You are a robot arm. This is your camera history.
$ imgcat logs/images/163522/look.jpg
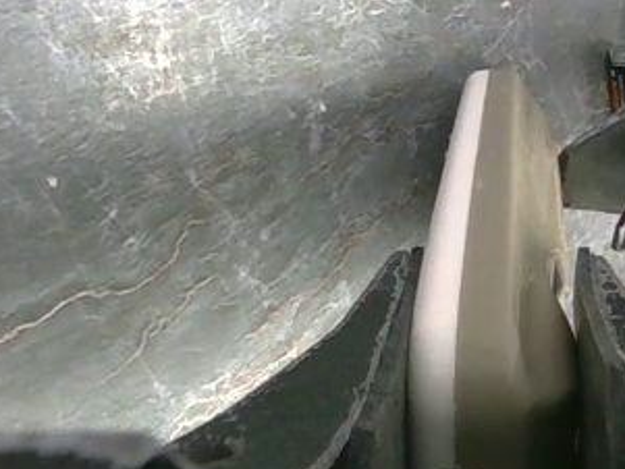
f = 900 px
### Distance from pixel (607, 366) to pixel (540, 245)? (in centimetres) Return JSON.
{"estimate_cm": 4}

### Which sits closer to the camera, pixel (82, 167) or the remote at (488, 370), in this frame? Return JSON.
{"estimate": "remote at (488, 370)"}

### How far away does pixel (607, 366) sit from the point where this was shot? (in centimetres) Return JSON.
{"estimate_cm": 9}

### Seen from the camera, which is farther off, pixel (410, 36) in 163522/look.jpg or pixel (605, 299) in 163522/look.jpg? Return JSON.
{"estimate": "pixel (410, 36) in 163522/look.jpg"}

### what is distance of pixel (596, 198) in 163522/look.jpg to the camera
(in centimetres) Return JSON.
{"estimate_cm": 20}

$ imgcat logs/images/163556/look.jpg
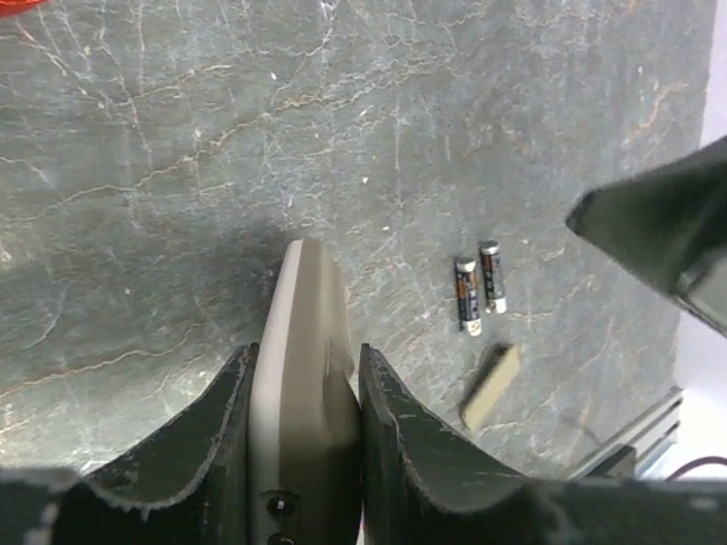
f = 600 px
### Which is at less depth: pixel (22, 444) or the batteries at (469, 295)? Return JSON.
{"estimate": "pixel (22, 444)"}

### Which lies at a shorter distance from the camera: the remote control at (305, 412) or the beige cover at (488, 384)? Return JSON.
{"estimate": "remote control"}

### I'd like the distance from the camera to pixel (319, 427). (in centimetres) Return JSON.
{"estimate_cm": 10}

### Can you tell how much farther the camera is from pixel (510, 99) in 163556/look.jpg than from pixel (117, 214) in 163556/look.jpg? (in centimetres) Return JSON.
{"estimate_cm": 18}

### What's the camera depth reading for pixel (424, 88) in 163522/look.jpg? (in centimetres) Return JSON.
{"estimate_cm": 21}

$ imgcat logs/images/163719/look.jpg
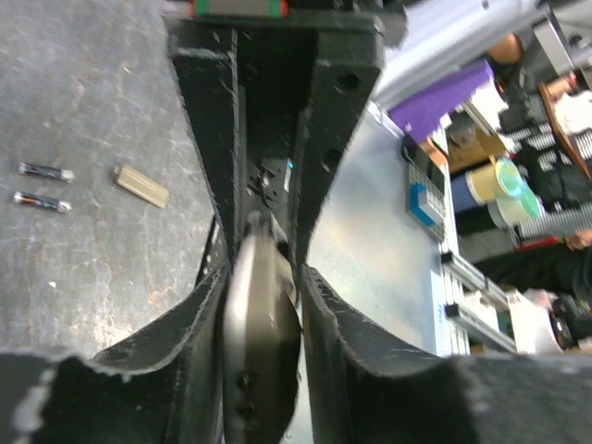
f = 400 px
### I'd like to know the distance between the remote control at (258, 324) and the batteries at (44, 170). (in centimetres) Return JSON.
{"estimate_cm": 32}

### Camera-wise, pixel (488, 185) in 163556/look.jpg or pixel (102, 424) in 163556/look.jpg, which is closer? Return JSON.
{"estimate": "pixel (102, 424) in 163556/look.jpg"}

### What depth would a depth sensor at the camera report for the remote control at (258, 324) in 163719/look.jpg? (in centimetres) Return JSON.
{"estimate_cm": 10}

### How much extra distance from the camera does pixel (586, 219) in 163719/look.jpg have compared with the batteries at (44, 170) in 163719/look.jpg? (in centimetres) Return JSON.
{"estimate_cm": 323}

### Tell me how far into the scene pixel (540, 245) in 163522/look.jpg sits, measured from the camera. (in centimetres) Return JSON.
{"estimate_cm": 13}

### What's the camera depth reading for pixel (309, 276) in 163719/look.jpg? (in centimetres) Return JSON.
{"estimate_cm": 13}

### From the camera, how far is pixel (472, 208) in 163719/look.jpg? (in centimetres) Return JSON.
{"estimate_cm": 297}

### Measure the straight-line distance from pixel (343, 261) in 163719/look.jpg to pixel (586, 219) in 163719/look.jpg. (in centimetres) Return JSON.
{"estimate_cm": 383}

